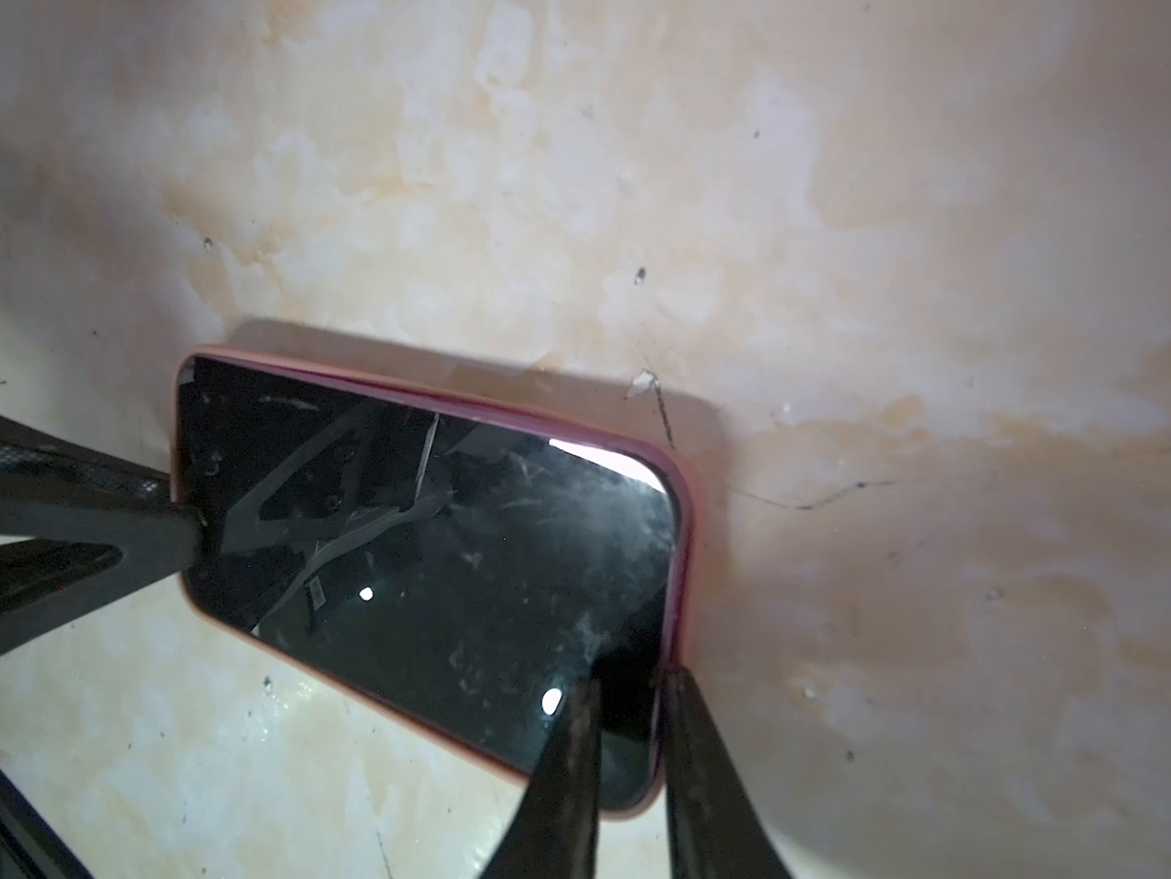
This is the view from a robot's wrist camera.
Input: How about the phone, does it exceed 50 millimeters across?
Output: yep
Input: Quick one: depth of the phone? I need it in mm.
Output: 106
